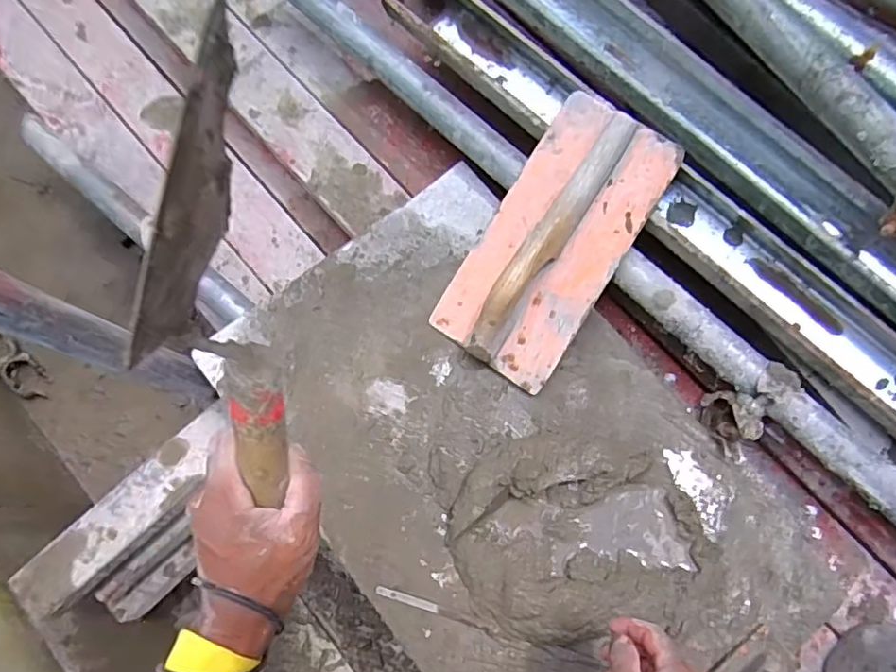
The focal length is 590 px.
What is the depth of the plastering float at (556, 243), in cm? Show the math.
Edges: (631, 117), (480, 359)
True size: about 34.0 cm
Size in the image = sqrt((631 - 480)^2 + (359 - 117)^2) = 285 px
Distance from the camera = focal length * true size / size in the image = 590 * 34.0 / 285 = 70.4 cm
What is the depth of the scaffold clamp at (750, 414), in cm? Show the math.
Edges: (783, 365), (712, 437)
True size: about 12.4 cm
Size in the image = sqrt((783 - 712)^2 + (437 - 365)^2) = 101 px
Distance from the camera = focal length * true size / size in the image = 590 * 12.4 / 101 = 72.4 cm
